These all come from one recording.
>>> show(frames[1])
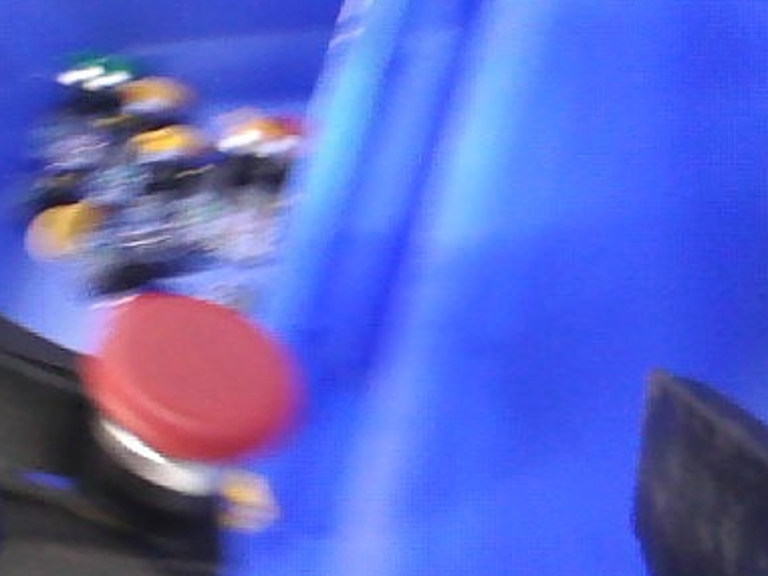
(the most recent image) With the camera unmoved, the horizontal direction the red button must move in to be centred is right.
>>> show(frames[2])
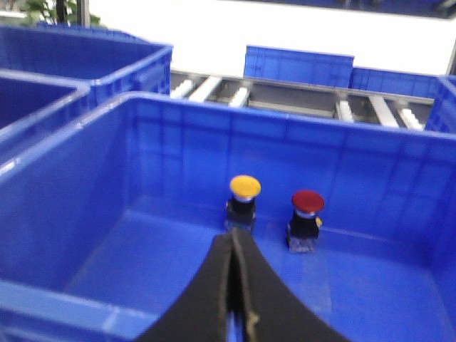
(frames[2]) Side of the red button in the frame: right.
